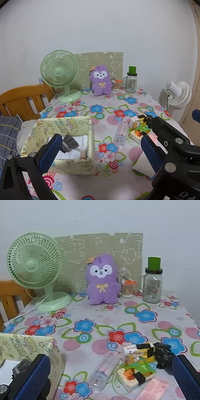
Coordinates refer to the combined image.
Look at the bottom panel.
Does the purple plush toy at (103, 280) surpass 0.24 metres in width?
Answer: no
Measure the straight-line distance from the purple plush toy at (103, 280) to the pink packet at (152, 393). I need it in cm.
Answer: I'd say 46.3 centimetres.
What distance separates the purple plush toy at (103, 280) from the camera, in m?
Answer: Somewhere near 0.624 metres.
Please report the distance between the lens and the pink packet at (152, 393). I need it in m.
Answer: It's roughly 0.280 metres from the lens.
